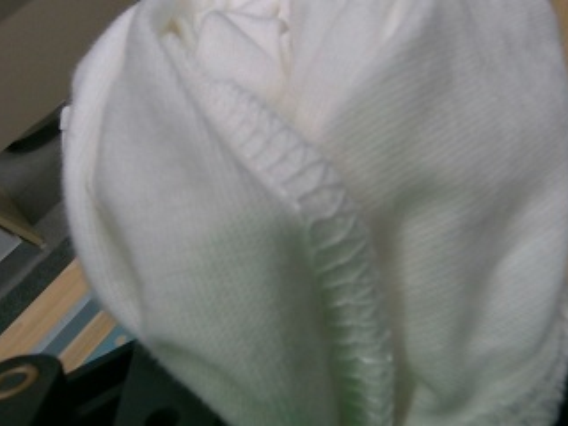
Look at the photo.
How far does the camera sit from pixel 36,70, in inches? Looks like 46.6 inches.
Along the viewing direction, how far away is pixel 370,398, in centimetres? I'd say 5.8 centimetres.
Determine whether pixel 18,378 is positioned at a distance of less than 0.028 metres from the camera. no
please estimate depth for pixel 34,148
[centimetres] Looks like 180.8 centimetres.
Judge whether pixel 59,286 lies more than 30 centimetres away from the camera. yes
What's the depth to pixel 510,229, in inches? 2.3 inches, roughly.
